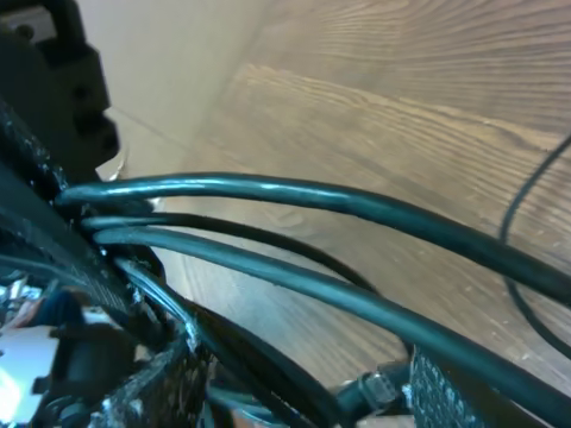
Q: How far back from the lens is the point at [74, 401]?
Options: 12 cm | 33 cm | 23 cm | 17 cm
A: 33 cm
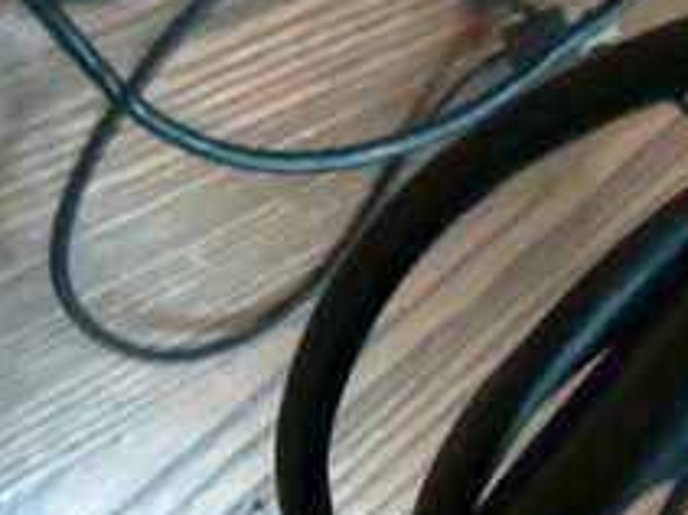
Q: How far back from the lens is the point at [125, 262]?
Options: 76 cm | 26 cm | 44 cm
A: 26 cm
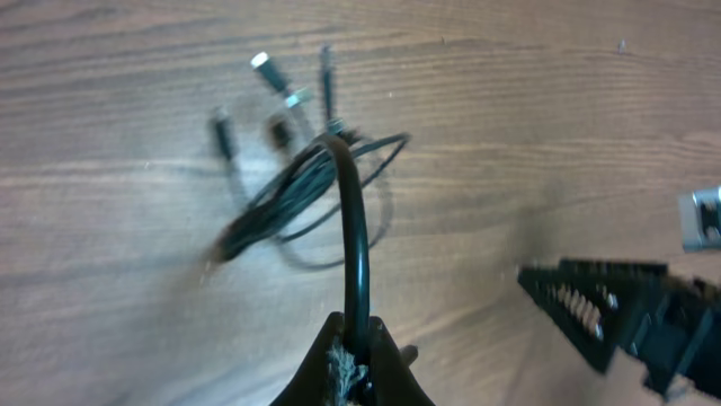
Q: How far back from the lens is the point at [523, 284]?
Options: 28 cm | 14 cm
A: 28 cm
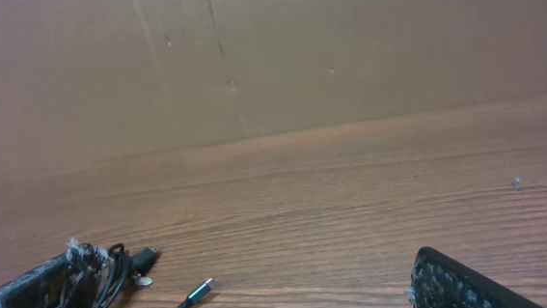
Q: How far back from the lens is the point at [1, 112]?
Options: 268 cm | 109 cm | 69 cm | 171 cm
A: 69 cm
